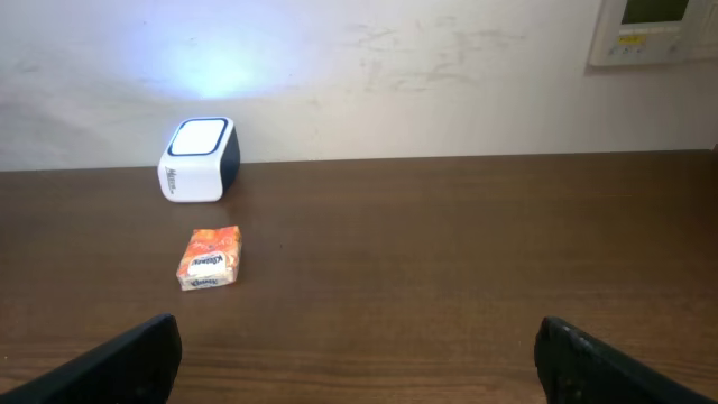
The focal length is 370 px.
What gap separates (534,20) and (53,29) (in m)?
0.724

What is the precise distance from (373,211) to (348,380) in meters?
0.243

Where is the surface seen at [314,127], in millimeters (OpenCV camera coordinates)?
(-69, -123, 614)

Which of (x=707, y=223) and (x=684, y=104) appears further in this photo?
(x=684, y=104)

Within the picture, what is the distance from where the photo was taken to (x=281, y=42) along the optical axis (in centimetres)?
55.1

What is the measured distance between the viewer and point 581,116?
58.6cm

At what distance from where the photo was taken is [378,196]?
0.512 meters

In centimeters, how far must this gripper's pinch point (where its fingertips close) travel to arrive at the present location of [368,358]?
20.9

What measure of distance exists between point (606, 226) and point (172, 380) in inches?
18.82

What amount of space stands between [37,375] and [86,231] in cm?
23.2

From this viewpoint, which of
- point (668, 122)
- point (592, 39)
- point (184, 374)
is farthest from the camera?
point (668, 122)

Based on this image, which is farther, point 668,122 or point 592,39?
point 668,122

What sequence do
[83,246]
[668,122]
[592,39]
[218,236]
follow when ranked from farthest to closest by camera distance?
[668,122]
[592,39]
[83,246]
[218,236]

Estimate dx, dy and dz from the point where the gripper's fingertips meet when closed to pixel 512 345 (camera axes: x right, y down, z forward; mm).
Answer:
(125, 80, 194)

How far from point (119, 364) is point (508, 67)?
0.608 meters

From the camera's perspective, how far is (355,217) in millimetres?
469

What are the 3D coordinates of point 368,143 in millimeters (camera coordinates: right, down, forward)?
(22, -99, 624)

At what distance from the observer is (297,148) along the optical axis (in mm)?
634

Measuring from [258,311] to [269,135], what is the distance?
36.5 centimetres

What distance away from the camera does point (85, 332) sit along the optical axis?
1.054ft

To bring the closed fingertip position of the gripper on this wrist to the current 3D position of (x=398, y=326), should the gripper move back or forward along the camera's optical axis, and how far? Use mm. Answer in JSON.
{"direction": "forward", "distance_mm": 216}

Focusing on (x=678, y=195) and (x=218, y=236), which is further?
(x=678, y=195)

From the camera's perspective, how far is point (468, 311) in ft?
1.053

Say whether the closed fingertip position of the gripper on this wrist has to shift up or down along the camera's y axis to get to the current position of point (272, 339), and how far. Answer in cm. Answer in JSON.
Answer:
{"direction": "down", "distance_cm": 8.2}

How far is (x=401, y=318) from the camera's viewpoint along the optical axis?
1.043 feet

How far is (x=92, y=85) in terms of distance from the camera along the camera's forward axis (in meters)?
0.593

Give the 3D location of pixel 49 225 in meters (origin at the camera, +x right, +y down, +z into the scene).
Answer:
(-0.418, 0.033, 0.493)
